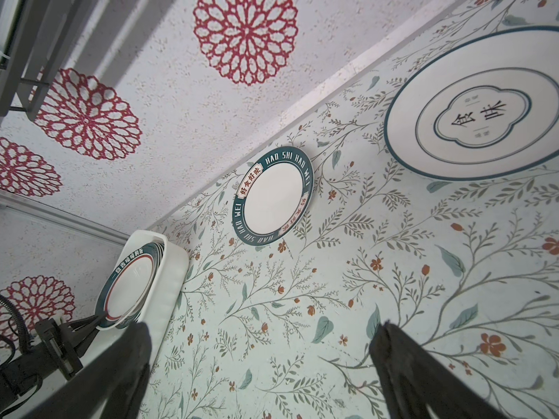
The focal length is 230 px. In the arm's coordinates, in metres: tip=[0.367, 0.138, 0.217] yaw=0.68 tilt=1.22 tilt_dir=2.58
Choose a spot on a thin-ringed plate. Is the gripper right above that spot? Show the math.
Thin-ringed plate: at (493, 105)
Where the gripper would land: (407, 362)
Offset right in the image ≈ 0.161 m
Offset up in the image ≈ 0.213 m
Image right, in the arm's axes = (cos(yaw), sin(yaw)) = (cos(0.68), sin(0.68)) = (0.778, 0.629)
Image up, in the arm's axes = (-sin(yaw), cos(yaw)) = (-0.629, 0.778)
Move = offset right × image right + offset up × image up = 0.161 × (0.778, 0.629) + 0.213 × (-0.629, 0.778) = (-0.009, 0.267) m
Target = tip + move = (0.367, 0.138) + (-0.009, 0.267) = (0.358, 0.405) m
Distance to move = √((-0.009)² + 0.267²) = 0.267 m
Lined up (within 0.02 m)? 0.267 ≥ 0.02, so no
